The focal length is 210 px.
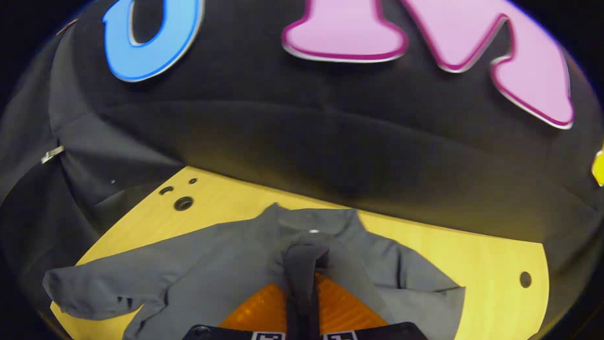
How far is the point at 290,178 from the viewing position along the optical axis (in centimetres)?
40.5

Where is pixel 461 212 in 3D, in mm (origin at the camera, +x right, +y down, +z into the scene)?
(301, 82, 303)

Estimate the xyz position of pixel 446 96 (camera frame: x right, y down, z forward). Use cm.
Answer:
(15.1, -9.2, 17.0)

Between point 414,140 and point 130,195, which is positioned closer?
point 414,140

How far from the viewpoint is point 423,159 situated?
0.251 m

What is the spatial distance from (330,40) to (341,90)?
0.219ft

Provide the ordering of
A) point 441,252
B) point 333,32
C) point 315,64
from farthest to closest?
point 441,252
point 315,64
point 333,32

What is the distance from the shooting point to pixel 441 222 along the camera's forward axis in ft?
1.153

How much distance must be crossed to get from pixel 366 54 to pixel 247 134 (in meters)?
0.231

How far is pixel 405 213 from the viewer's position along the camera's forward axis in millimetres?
369

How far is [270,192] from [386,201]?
0.260 metres

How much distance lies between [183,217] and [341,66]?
457 mm

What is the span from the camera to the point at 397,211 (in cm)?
37.6

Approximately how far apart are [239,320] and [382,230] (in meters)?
0.358

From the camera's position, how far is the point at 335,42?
16.7cm

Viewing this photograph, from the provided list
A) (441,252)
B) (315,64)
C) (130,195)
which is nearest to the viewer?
(315,64)

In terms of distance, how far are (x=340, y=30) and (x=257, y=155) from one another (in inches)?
10.88

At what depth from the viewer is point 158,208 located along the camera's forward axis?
0.444 meters

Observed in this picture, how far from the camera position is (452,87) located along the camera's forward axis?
0.159 metres

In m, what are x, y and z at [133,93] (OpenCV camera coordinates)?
(-0.362, -0.200, 0.316)

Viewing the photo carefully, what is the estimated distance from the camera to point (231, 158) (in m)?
0.415

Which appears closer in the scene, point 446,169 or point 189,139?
point 446,169

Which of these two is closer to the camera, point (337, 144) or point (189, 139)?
point (337, 144)
